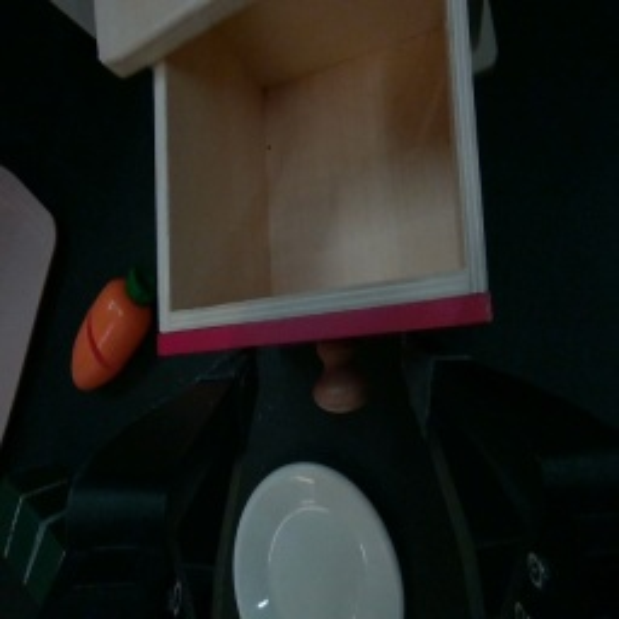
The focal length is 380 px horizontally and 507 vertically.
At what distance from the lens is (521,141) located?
172 millimetres

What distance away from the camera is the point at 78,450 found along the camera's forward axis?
10.44 inches

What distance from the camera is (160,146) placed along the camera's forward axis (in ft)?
0.440

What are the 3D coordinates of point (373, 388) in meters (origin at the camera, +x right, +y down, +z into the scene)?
(0.031, 0.030, 0.192)

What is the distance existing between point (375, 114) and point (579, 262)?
0.346ft

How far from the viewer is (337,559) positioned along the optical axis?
192 mm

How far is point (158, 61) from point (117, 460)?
0.355 feet

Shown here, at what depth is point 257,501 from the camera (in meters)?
0.203

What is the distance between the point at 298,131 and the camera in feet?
0.672

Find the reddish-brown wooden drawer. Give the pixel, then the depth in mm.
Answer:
(315, 182), 201 mm

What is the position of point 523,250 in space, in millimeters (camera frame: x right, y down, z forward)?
(95, -19, 169)

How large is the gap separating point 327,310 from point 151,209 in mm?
186

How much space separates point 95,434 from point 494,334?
0.254m

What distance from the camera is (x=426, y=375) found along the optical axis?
12.1cm

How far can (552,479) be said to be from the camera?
70 millimetres

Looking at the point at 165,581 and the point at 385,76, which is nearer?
the point at 165,581

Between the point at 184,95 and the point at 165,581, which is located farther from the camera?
the point at 184,95

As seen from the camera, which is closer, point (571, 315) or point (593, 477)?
point (593, 477)
